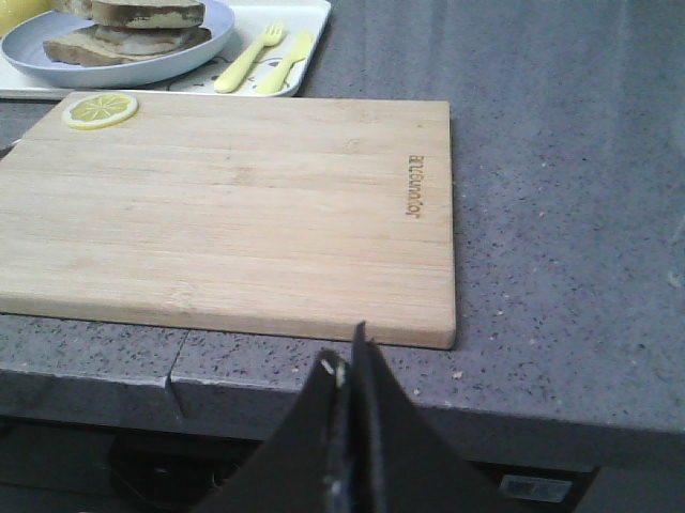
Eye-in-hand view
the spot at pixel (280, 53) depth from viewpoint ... 55.2 cm
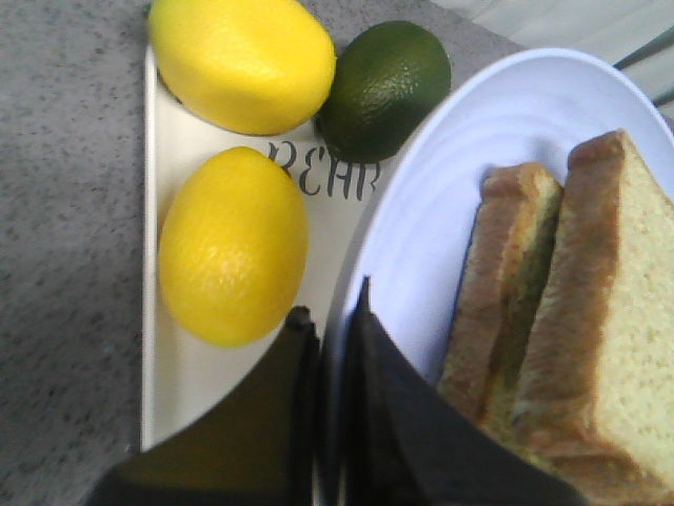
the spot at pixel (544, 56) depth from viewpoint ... 16.3 cm
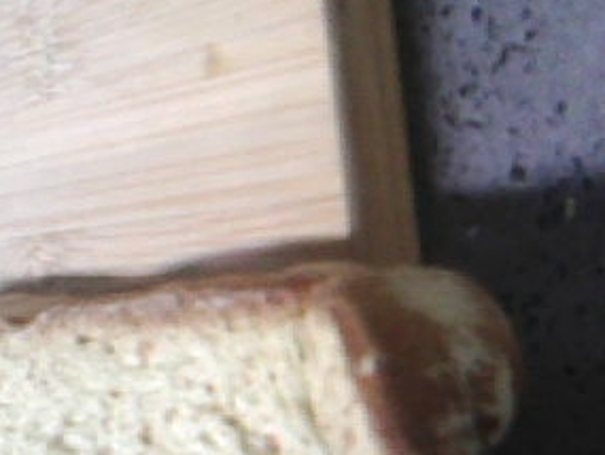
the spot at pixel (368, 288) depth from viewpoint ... 10.7 cm
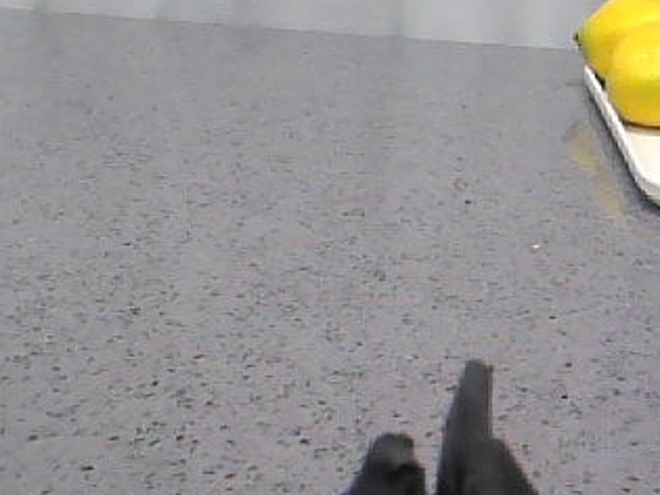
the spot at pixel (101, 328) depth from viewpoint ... 33.7 cm
